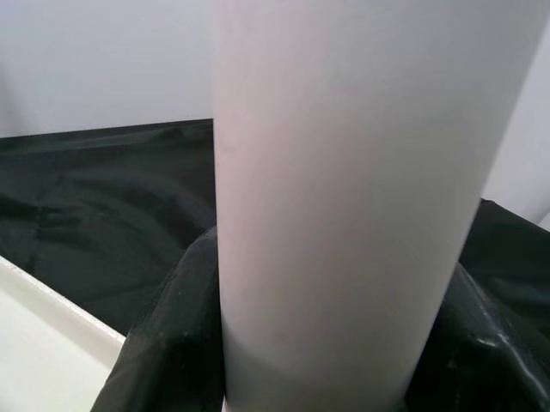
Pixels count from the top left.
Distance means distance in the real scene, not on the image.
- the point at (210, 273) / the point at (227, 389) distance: 0.9in
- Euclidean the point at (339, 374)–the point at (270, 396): 0.5in
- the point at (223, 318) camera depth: 2.4in
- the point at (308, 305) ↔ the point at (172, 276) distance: 1.0in
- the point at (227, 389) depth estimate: 2.6in
